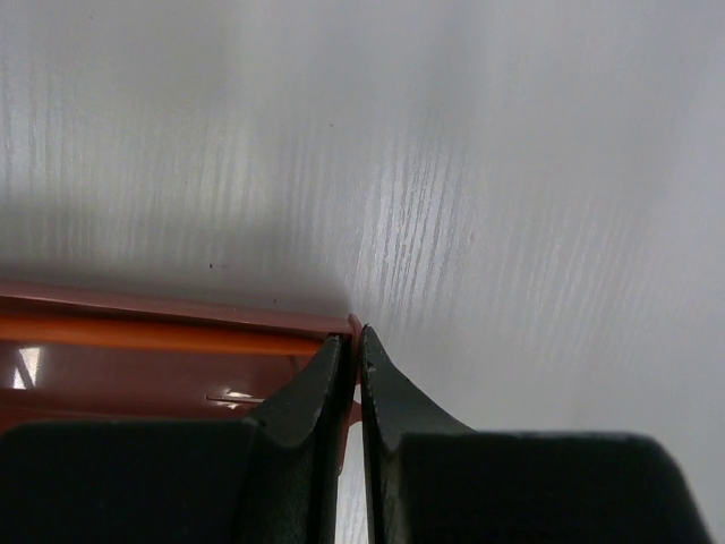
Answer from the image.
Q: the depth at the point at <219, 465>, in millimeters? Number only.
A: 32
Q: Find the depth of the point at <446, 268>. Measure in millimeters. Number only.
A: 163
Q: Camera distance of the point at <713, 207>, in millimeters? Number only.
A: 173
Q: From where the camera stands, is the point at <331, 367> or the point at <628, 137> closer?
A: point at <331, 367>
